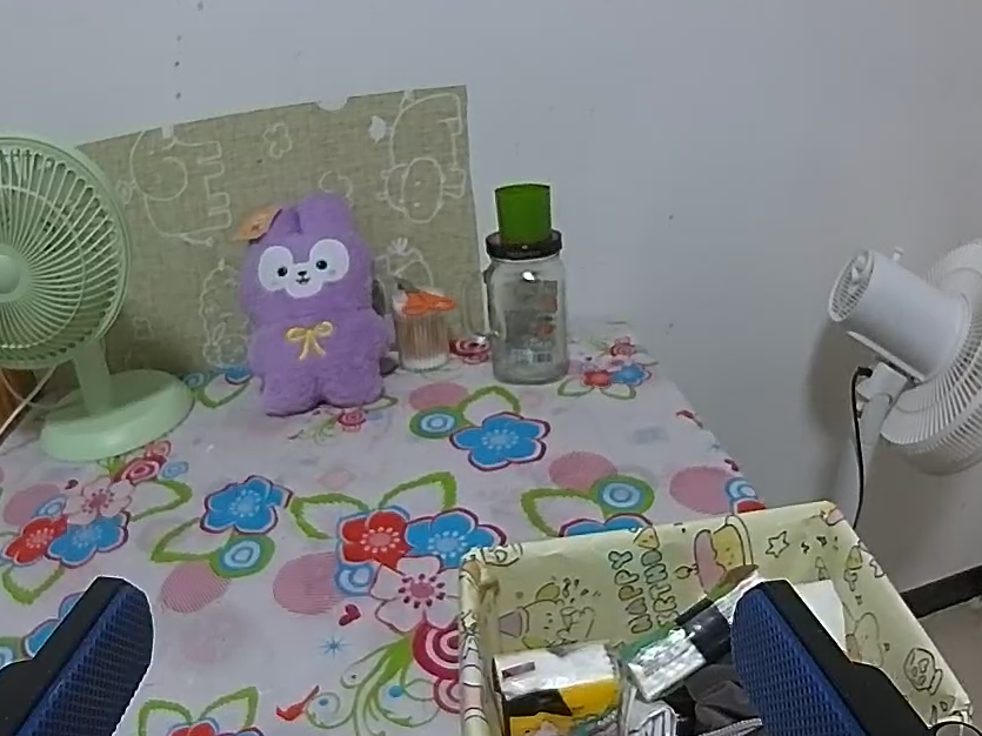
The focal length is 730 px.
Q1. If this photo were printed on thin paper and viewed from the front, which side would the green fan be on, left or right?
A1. Left.

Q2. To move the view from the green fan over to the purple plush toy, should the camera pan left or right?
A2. Right.

